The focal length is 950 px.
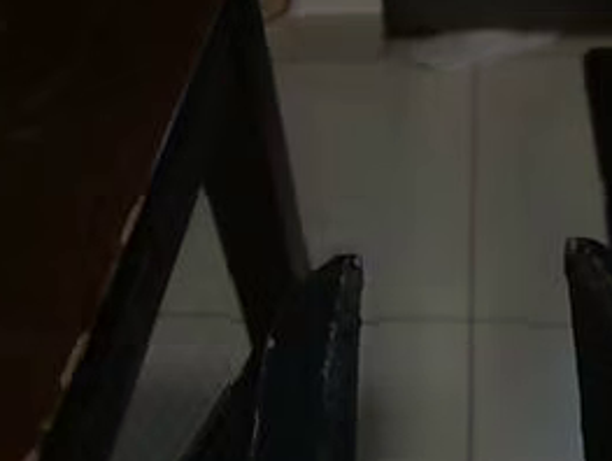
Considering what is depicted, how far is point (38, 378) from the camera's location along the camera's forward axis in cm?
27.2

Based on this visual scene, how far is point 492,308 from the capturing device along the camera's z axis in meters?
1.13

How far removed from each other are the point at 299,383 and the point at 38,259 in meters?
0.23

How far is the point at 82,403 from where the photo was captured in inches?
10.94

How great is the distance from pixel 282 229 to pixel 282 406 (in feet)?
1.60

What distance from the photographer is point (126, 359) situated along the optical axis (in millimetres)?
311

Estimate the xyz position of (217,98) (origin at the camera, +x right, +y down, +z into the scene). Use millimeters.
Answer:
(-36, -56, 404)

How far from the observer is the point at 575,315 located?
10.3 centimetres

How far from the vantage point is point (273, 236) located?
577 mm

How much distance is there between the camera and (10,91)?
0.37m

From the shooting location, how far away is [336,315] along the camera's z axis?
0.10m

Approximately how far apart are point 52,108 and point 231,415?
295 millimetres

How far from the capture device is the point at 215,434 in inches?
3.24

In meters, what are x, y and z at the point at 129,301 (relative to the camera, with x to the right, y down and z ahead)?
(-0.054, 0.021, 0.307)

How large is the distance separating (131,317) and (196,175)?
89mm

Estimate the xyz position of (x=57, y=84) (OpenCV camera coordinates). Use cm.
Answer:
(-9.4, -5.6, 36.9)
